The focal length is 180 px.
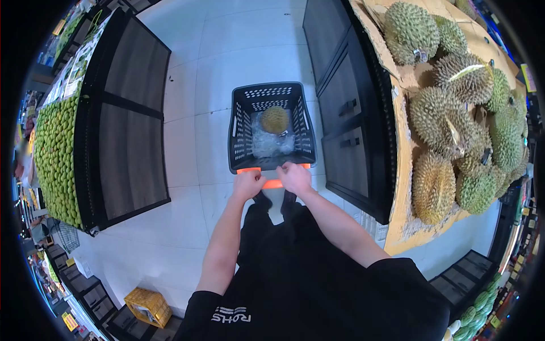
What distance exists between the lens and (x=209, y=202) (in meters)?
1.323

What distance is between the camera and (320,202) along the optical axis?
41.8 cm

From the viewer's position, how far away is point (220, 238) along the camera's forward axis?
0.346 meters

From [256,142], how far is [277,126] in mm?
203

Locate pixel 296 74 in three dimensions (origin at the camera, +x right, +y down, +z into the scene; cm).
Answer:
(12.4, -78.2, 122.1)

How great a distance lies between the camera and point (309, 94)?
4.112ft

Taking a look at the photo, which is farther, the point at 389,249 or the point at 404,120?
the point at 389,249

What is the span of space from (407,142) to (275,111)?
83.4 centimetres

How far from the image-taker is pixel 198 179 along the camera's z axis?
1306 mm

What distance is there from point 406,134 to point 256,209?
1004mm

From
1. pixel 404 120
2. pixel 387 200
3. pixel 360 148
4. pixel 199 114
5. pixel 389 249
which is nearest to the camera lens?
pixel 404 120

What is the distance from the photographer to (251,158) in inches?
45.19

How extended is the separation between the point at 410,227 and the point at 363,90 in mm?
516

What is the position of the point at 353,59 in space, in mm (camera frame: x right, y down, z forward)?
(304, -475, 567)

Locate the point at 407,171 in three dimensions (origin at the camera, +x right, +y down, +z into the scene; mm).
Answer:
(357, -6, 398)

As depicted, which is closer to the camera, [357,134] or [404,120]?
[404,120]

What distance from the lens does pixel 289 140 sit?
46.24 inches

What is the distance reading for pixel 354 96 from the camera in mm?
661

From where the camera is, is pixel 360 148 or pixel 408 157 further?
pixel 360 148

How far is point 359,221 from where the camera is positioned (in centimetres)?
132.9

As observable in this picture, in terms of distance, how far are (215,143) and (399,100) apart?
4.146 ft

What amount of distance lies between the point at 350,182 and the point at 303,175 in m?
0.453

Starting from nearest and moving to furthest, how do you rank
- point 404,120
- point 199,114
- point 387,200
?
point 404,120
point 387,200
point 199,114
